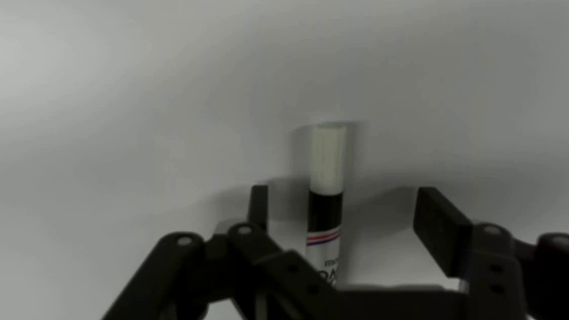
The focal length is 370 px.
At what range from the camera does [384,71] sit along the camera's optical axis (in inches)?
6.10

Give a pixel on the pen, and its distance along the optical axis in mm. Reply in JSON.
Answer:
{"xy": [325, 211], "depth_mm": 163}

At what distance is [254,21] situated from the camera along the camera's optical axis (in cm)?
14.9

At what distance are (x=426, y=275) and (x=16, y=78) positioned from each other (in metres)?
0.21

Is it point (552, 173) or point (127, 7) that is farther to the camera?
point (552, 173)

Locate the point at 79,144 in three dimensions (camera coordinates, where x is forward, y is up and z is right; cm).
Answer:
(16.5, 0.7, -9.2)

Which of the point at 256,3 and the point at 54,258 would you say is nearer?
the point at 256,3

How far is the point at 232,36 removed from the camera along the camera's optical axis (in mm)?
151

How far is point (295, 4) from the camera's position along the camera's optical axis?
147 mm

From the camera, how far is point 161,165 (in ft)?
0.55

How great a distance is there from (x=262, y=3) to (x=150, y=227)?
0.373ft

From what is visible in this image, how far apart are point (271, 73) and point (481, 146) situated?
0.318ft

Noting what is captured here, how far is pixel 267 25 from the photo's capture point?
0.15 meters

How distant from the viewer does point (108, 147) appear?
16.6cm

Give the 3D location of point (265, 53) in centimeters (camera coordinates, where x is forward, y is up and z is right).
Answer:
(15.3, 4.4, -0.8)

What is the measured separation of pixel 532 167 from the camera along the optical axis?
0.550 feet

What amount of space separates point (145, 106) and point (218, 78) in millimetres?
34
